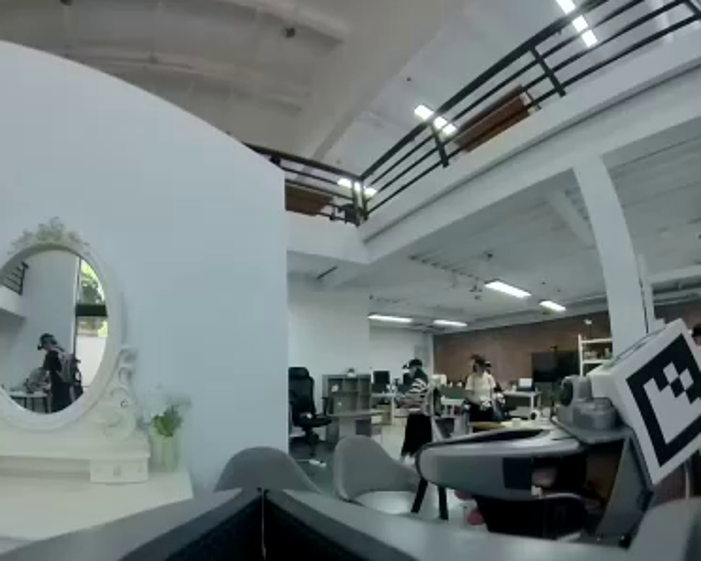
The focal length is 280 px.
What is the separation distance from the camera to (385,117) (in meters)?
4.444

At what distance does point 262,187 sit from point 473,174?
2166mm

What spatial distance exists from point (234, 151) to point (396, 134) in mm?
3936

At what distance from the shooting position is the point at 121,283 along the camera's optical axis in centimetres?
76.8

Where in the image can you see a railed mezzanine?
[547,68]

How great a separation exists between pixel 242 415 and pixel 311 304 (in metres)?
3.625

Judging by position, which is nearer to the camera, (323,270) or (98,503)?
(98,503)

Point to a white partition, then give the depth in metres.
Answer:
[210,228], 1.057 metres

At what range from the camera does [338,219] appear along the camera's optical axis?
4.042 m

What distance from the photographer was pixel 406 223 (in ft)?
11.691

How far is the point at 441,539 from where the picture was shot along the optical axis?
0.190 feet

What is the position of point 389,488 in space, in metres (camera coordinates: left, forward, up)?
(-0.233, 1.118, -0.929)

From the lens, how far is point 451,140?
3.219 meters

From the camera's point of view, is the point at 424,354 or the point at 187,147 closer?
the point at 187,147

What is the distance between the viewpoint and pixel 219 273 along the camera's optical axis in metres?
1.027

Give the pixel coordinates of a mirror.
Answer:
[48, 334]

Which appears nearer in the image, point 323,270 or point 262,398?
point 262,398

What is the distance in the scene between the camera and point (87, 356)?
64.3cm

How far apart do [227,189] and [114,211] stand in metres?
0.482

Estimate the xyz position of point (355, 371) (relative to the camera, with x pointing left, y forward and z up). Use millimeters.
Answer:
(-121, 4706, -1519)
